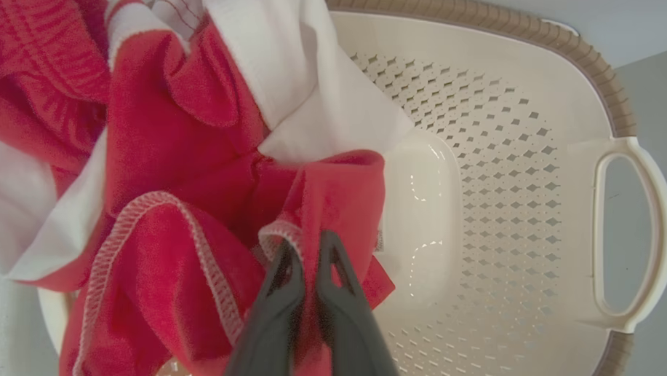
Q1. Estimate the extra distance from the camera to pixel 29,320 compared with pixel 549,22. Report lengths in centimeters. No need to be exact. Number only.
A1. 7

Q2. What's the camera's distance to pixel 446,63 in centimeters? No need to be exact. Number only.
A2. 20

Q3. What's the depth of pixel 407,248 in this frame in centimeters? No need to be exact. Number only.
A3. 32

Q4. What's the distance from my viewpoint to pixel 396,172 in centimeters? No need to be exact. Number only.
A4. 30

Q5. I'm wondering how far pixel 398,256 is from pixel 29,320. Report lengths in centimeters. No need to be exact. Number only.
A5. 30

